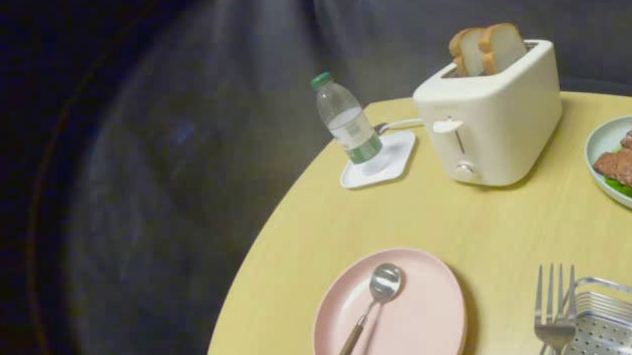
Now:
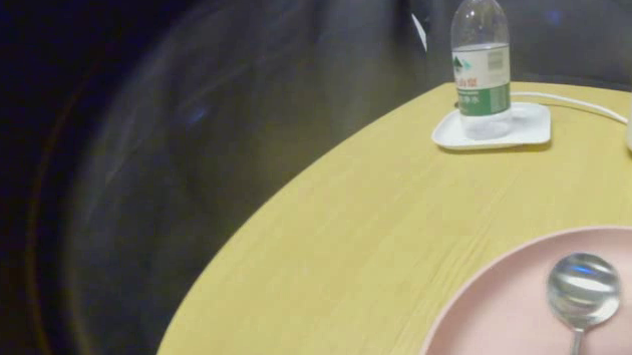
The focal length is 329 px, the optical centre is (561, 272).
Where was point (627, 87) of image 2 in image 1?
hidden
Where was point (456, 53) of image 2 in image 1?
[330, 130]
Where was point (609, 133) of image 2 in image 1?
hidden
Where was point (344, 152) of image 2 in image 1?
[298, 192]
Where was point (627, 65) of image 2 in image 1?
hidden
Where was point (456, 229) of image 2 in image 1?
[345, 251]
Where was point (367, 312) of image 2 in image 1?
[310, 302]
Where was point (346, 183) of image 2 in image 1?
[299, 220]
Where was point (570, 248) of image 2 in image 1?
[379, 263]
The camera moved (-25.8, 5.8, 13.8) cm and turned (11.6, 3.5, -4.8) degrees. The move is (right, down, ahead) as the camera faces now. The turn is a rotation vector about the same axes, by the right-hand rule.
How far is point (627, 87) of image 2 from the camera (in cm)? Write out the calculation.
Match in image 1: hidden, so can't triangulate
Depth ≈ 56.2 cm
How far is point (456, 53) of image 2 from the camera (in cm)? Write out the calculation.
Match in image 1: (330, 130)
Lens distortion: too large to triangulate
Depth ≈ 26.2 cm
